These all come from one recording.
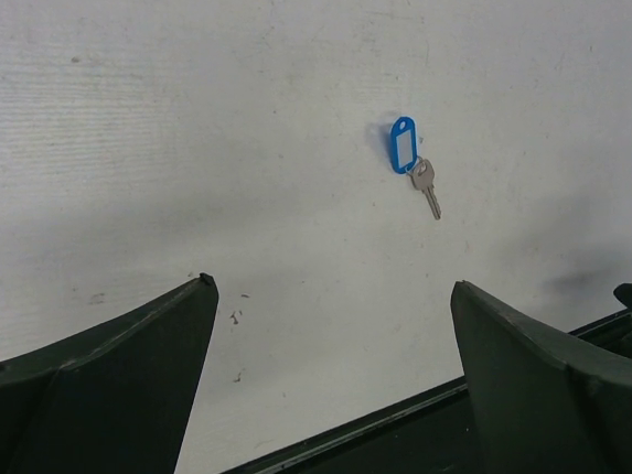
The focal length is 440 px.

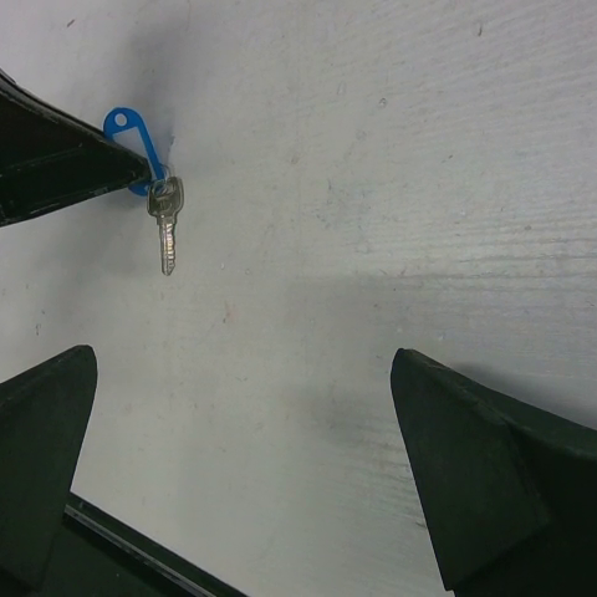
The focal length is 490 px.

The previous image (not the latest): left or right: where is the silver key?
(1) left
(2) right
2
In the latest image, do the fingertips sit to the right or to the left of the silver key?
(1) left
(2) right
2
